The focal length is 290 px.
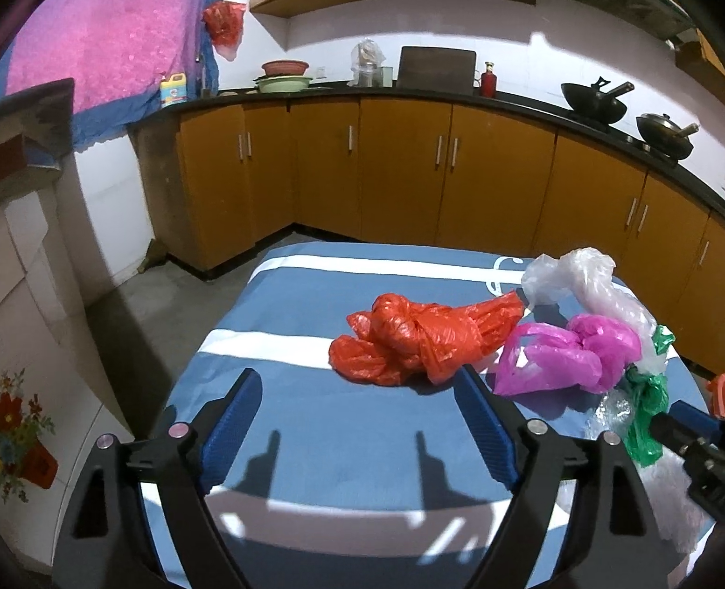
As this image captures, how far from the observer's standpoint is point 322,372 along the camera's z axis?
7.99 inches

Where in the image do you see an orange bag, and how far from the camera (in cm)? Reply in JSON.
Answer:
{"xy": [421, 340], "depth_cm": 16.9}

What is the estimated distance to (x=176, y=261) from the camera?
131.7 cm

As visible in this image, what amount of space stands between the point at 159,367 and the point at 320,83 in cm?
184.5

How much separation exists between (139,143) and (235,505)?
5.063 feet

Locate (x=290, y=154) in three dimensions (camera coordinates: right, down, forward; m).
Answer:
(-0.348, -0.678, 1.248)

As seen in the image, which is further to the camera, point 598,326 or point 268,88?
point 268,88

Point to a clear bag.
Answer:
(575, 275)

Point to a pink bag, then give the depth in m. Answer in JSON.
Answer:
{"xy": [565, 354], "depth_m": 0.147}

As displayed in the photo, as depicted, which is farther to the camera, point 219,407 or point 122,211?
point 122,211

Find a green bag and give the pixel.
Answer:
(644, 410)

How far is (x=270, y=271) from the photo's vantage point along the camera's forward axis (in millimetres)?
310

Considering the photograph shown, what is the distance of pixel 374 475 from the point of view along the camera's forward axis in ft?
0.467

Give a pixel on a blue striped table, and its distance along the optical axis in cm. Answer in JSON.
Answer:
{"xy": [313, 433], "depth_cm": 16.3}

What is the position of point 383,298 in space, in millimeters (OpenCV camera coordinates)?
(14, 3, 185)

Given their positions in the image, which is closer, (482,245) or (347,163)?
(482,245)

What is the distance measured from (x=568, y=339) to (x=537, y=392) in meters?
0.058

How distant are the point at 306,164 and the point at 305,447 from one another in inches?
52.04

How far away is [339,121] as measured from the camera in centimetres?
105.3

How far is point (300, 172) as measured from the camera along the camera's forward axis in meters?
1.286

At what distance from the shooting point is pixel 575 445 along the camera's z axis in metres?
0.061

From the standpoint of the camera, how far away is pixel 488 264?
13.44 inches
